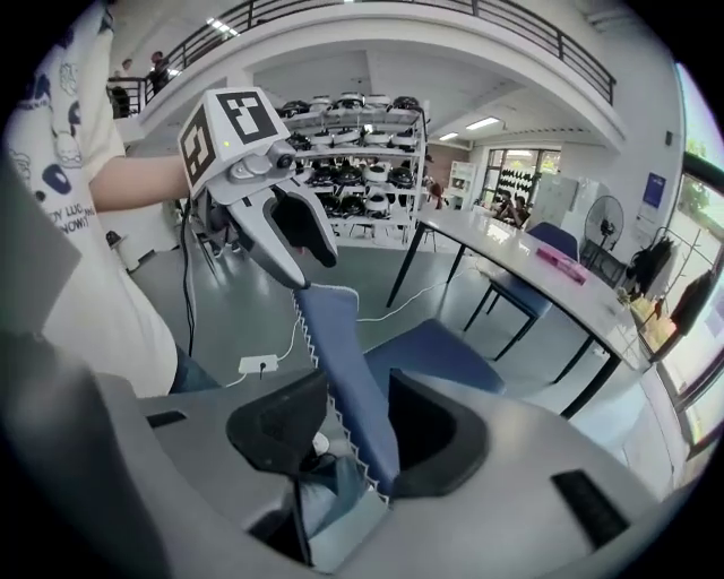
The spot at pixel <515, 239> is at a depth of 0.66 metres.
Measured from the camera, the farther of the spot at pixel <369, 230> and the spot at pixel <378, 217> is the spot at pixel <369, 230>.
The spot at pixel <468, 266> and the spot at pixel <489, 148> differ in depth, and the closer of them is the spot at pixel <468, 266>.
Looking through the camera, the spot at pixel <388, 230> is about 3.31 metres away.
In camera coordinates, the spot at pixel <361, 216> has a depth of 2.12 metres.
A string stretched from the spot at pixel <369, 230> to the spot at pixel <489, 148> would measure 4.98 metres.
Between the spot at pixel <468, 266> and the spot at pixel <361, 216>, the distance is 1.50 metres.
